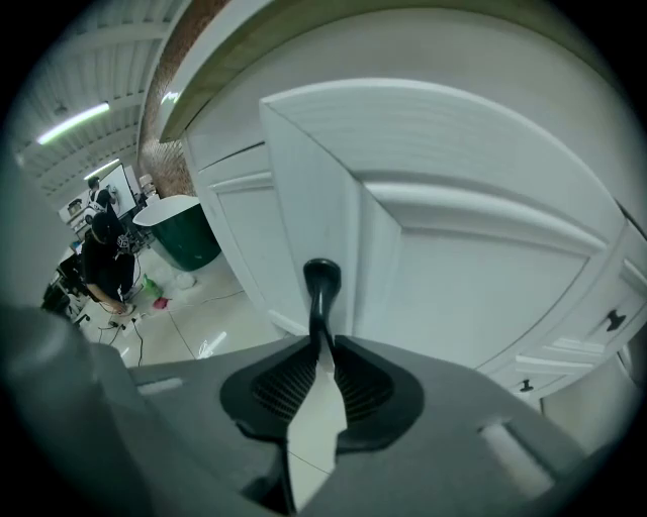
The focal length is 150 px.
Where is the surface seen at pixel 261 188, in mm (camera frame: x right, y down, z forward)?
(-77, -87, 168)

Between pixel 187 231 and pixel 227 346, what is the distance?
966 millimetres

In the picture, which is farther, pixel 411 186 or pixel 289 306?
pixel 289 306

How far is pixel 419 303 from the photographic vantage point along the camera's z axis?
0.471ft

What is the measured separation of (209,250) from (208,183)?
4.234 feet

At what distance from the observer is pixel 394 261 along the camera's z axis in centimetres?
13.8

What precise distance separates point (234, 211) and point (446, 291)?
309 millimetres

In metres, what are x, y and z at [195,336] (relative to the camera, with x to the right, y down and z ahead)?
(-0.686, 0.409, 0.620)

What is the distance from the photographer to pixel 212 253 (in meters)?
1.233

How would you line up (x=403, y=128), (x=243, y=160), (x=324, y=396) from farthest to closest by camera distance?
(x=324, y=396) → (x=243, y=160) → (x=403, y=128)

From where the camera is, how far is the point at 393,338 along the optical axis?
19.4 cm

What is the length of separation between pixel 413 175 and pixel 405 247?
0.058 m

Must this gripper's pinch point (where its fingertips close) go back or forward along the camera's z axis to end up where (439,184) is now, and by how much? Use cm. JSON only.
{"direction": "back", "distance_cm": 2.3}

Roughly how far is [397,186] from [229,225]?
0.945 feet

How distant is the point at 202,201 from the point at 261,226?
0.191 meters

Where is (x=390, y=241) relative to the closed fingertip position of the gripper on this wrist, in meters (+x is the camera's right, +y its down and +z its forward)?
(0.063, -0.069, 0.019)

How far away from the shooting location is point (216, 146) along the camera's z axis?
6.13 inches

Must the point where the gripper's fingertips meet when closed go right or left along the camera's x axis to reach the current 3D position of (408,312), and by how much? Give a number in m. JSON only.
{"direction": "right", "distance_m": 0.103}

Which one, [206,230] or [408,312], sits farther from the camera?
[206,230]

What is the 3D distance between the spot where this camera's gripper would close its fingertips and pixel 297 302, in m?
0.212

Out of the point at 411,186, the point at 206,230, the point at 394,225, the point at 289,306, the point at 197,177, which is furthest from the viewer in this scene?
the point at 206,230

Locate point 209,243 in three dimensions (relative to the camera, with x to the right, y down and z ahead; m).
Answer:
(-1.033, -0.145, 1.185)

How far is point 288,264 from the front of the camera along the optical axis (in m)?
0.241

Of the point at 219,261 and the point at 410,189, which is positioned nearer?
the point at 410,189

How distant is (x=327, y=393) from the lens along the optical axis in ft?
1.441

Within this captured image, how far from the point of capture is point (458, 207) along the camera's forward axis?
3.31 inches

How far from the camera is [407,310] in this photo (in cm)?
15.6
